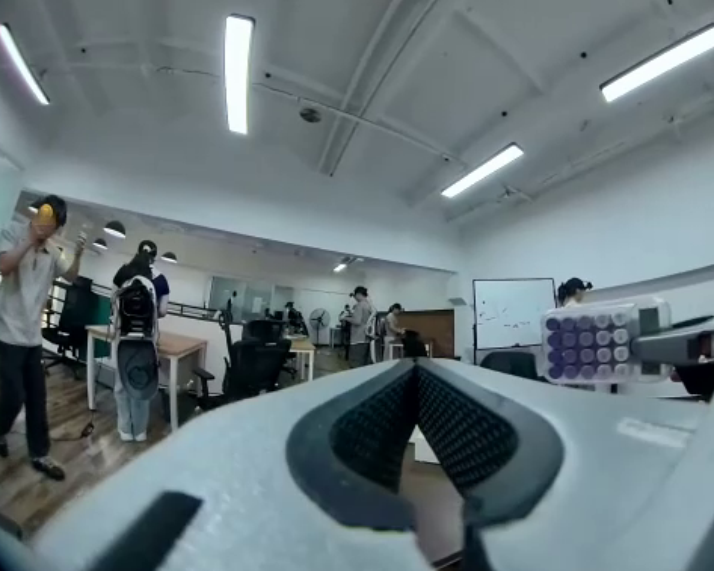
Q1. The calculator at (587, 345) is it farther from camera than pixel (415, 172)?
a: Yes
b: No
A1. b

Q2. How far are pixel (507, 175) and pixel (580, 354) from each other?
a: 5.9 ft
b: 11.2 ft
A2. b

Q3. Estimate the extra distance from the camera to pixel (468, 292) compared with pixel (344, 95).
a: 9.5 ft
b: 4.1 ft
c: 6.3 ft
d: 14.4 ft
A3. c

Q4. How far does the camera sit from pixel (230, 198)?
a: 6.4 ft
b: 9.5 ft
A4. b

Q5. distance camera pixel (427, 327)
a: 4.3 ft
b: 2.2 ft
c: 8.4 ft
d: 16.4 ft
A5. d

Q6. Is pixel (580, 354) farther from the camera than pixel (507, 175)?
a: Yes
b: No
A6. b

